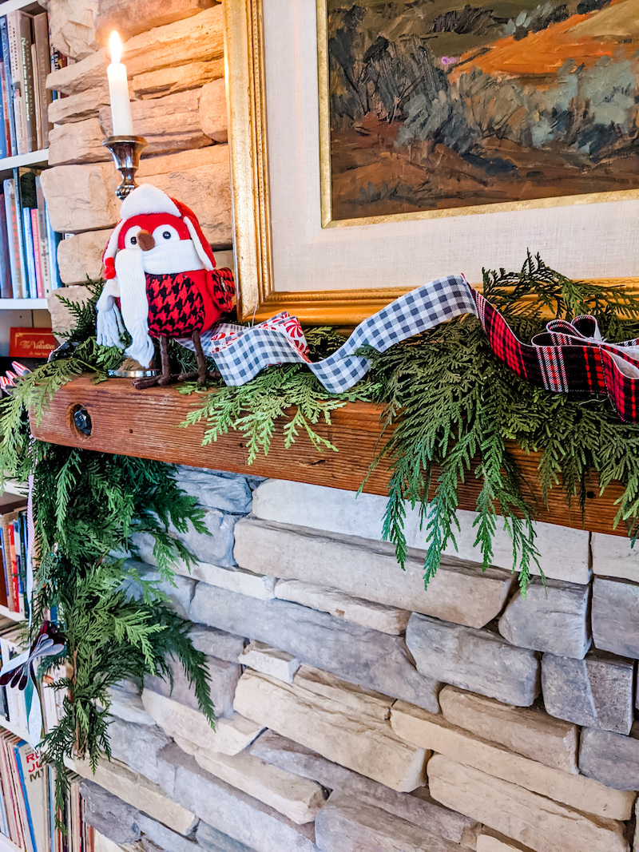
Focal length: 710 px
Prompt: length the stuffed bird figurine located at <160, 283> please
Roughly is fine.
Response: 0.21 meters

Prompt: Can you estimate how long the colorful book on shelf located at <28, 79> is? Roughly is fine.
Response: 0.25 meters

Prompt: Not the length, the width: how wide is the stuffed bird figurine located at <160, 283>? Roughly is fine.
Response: 0.14 meters

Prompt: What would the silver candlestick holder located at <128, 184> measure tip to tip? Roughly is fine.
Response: 0.28 meters

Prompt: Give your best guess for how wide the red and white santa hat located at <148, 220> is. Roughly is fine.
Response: 0.10 meters

